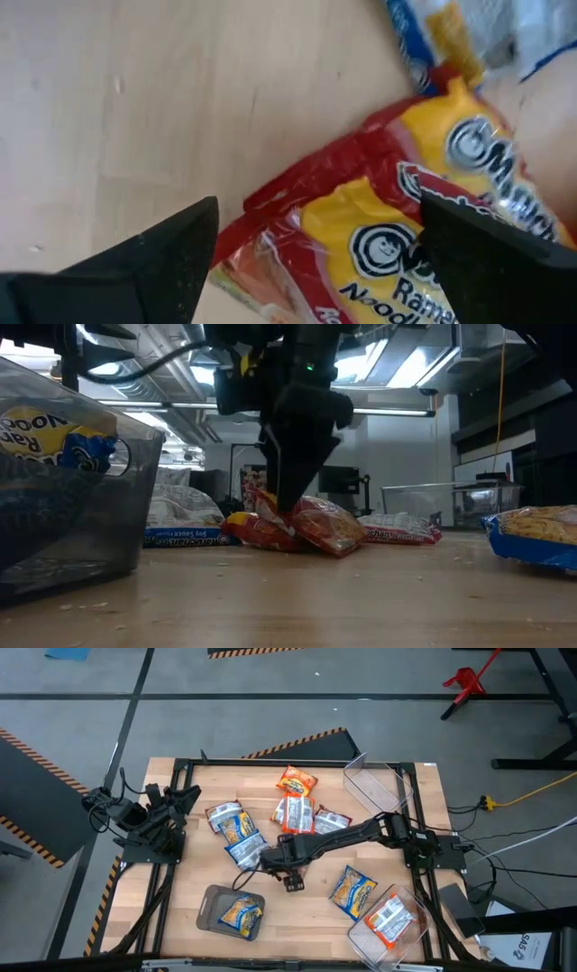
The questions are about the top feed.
Distance of pixel (350,31) from the lens? Round it. Answer: Roughly 5 inches from the viewpoint.
Distance of the red-and-yellow Maruchan packet at (378,234) from the lens? Round it. Answer: Roughly 4 inches from the viewpoint.
Distance of the blue-and-yellow packet at (459,36) from the lens? Round it. Answer: Roughly 5 inches from the viewpoint.
Distance of pixel (328,278) from the lens? Round it. Answer: Roughly 4 inches from the viewpoint.
Distance of pixel (430,114) from the lens? Round it. Answer: Roughly 5 inches from the viewpoint.
Distance of pixel (153,147) from the lens? Round it. Answer: Roughly 5 inches from the viewpoint.
Estimate depth: pixel (115,161). Round it. Answer: About 5 inches from the camera.
